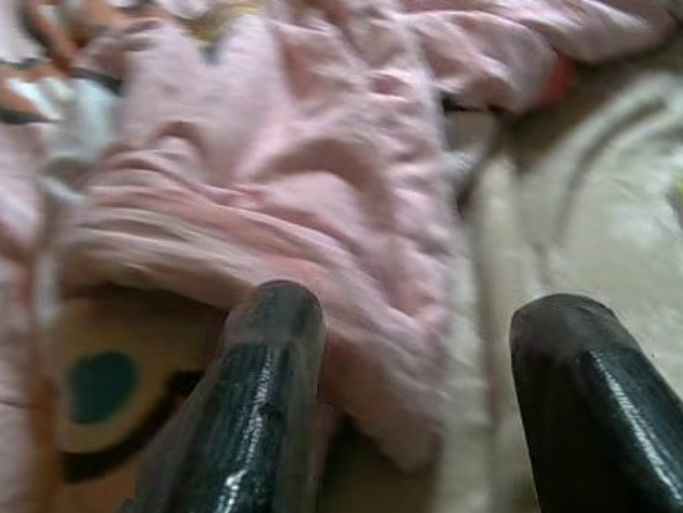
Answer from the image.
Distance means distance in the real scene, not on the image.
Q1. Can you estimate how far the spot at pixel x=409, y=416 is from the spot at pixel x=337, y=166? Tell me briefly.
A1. Looks like 9.9 centimetres.

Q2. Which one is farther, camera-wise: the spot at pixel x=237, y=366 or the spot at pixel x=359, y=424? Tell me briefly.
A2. It's the spot at pixel x=359, y=424.

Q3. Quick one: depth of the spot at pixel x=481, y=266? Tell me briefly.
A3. Depth: 28.1 centimetres.

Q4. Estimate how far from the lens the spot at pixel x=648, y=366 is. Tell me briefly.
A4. Looks like 6.9 centimetres.

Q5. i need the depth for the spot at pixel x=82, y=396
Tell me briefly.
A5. The spot at pixel x=82, y=396 sits about 19.5 centimetres away.

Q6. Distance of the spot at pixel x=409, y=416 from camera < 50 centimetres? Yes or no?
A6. yes

